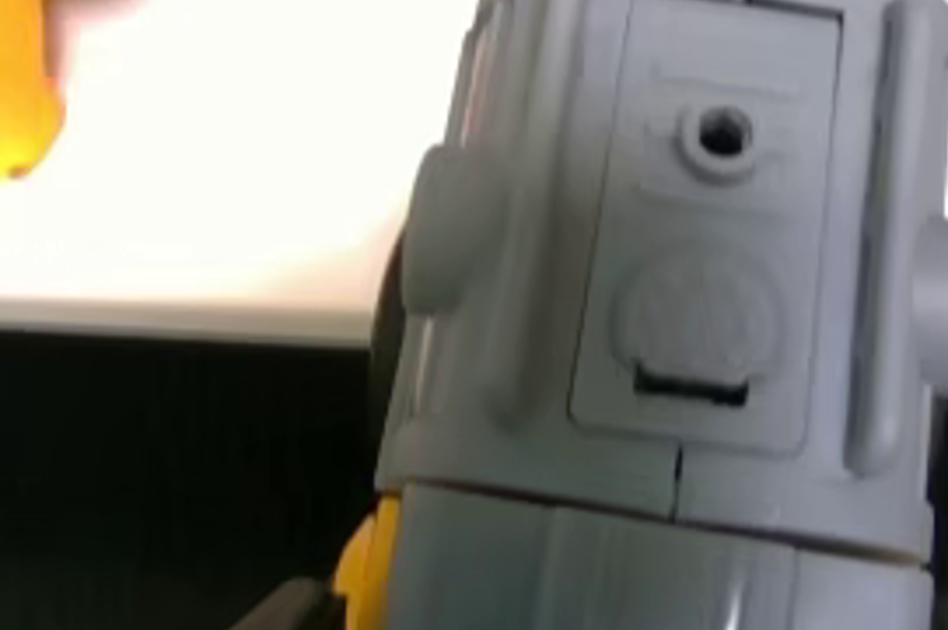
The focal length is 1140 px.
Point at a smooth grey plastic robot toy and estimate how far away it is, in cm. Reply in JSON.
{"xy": [704, 292], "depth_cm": 8.3}
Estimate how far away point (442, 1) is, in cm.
26.4
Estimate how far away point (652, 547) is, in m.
0.080
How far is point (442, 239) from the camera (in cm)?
8.9
